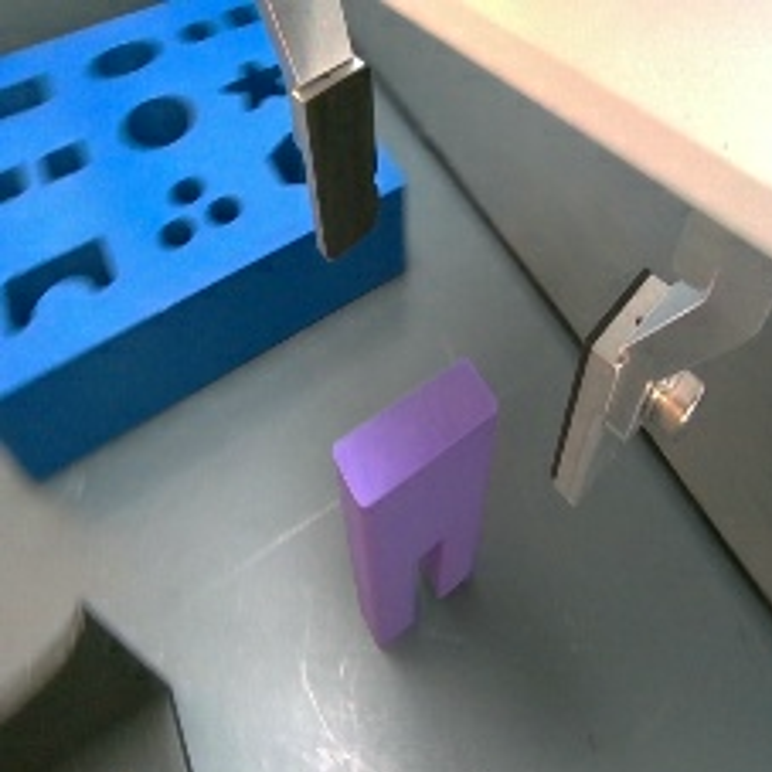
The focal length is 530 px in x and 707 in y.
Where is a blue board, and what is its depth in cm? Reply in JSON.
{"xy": [158, 232], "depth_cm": 28.0}
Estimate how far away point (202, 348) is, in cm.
28.4
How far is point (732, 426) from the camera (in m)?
0.255
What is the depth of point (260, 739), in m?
0.222
